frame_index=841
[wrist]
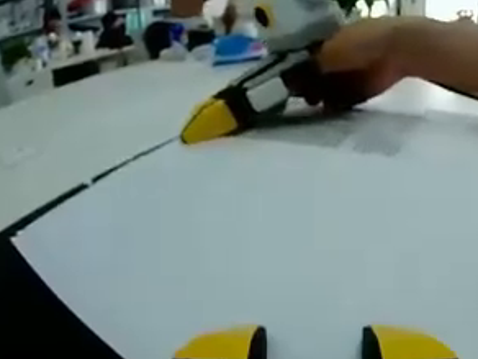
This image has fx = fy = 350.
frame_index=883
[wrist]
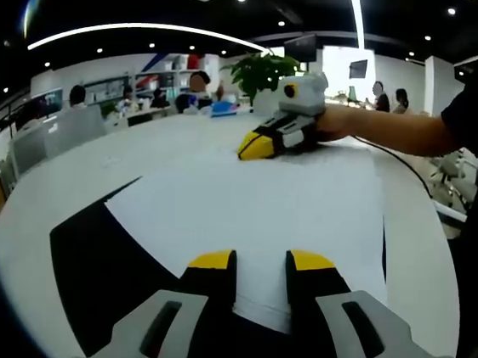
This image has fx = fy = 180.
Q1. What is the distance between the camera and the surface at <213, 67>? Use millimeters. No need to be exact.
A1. 5512

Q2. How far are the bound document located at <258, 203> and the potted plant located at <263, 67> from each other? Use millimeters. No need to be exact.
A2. 666

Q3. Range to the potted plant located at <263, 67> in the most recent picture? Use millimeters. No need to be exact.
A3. 634

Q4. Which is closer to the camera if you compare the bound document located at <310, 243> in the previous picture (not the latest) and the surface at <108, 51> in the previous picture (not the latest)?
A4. bound document located at <310, 243> in the previous picture (not the latest)

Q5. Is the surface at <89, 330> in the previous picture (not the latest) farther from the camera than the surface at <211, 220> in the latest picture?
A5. Nope.

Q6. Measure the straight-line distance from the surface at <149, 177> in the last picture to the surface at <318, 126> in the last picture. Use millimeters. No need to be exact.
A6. 279

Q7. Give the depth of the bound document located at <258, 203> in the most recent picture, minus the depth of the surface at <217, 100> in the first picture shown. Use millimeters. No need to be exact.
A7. -119

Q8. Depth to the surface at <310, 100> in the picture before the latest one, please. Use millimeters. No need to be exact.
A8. 334

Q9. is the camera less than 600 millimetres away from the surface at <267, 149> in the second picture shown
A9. Yep.

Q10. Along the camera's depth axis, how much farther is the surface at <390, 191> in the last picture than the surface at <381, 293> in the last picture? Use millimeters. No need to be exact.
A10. 109

